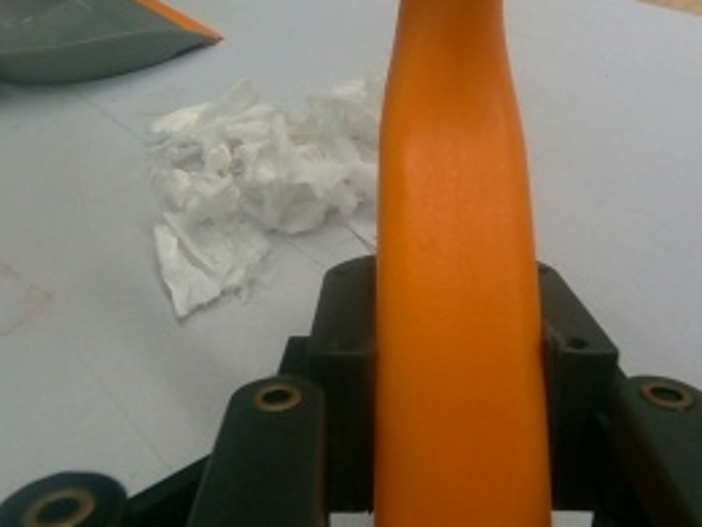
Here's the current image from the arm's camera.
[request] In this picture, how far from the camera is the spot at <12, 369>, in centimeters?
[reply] about 22.5 centimeters
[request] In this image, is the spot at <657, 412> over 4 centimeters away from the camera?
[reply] yes
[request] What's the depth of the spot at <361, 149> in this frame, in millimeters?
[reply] about 258 millimeters
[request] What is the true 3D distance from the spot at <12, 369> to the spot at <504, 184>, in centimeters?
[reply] about 21.2 centimeters
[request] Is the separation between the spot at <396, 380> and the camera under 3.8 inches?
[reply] yes
